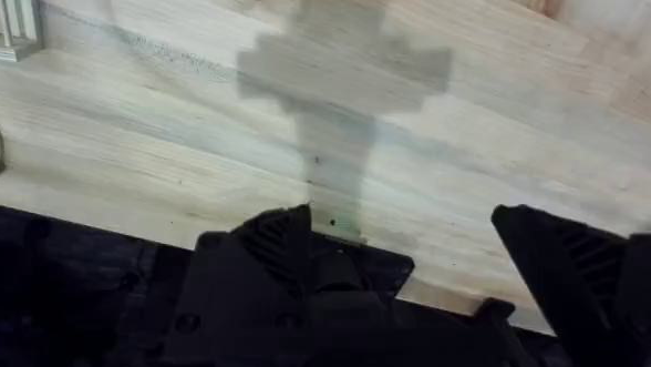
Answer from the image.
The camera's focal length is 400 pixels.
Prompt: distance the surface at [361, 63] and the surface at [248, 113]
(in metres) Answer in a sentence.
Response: The distance separating the surface at [361, 63] and the surface at [248, 113] is roughly 0.116 m.

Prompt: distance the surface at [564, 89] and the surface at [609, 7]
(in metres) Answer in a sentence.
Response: The distance separating the surface at [564, 89] and the surface at [609, 7] is roughly 0.075 m.

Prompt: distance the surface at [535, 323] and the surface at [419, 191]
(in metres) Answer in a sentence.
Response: The distance separating the surface at [535, 323] and the surface at [419, 191] is roughly 0.307 m.

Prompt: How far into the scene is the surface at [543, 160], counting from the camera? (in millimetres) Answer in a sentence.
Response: From the viewpoint of this photo, the surface at [543, 160] is 443 mm away.

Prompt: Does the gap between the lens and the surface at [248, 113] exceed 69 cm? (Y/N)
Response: N

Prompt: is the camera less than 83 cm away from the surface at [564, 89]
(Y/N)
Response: Y

